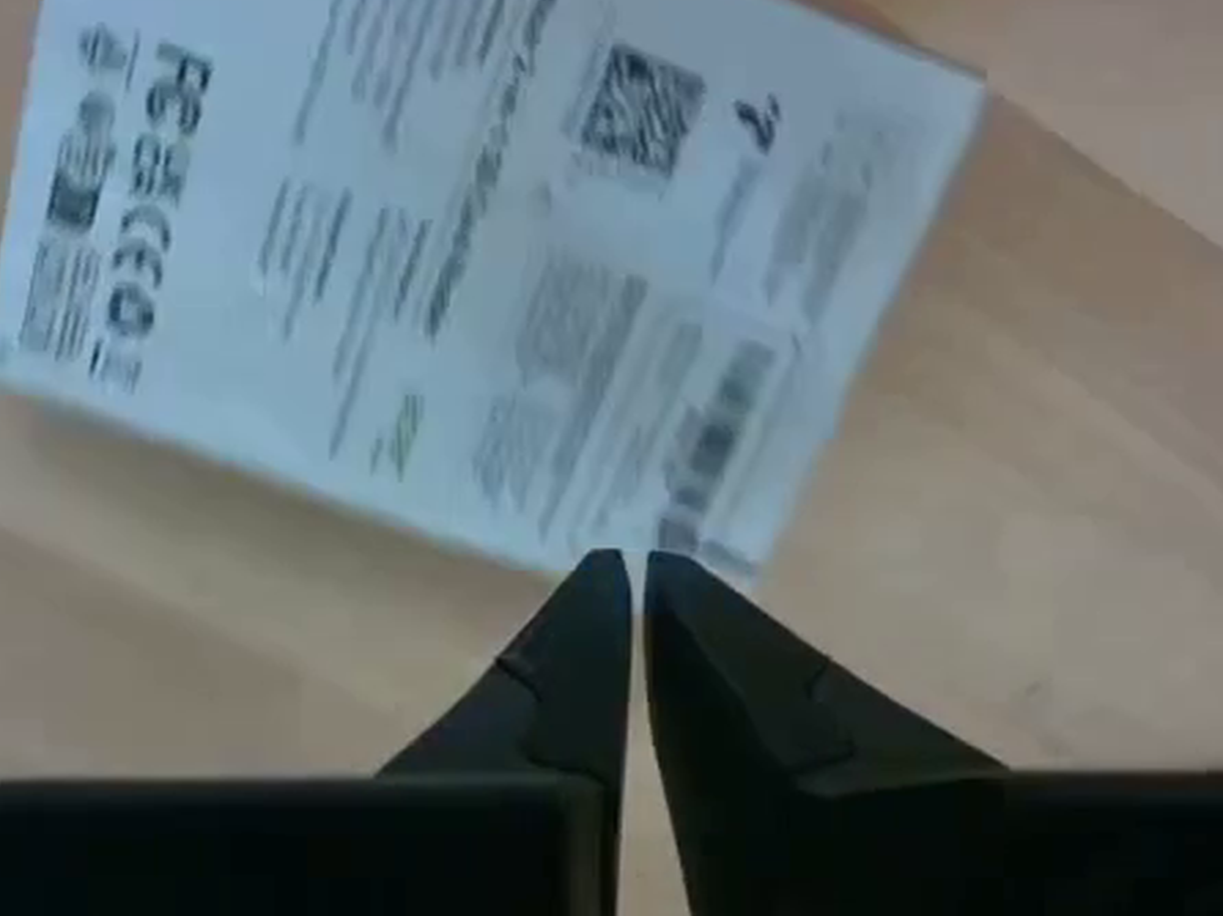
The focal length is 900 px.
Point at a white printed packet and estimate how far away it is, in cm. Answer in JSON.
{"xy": [470, 218], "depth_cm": 12.8}
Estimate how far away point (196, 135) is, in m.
0.12
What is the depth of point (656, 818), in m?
0.17
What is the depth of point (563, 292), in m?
0.13
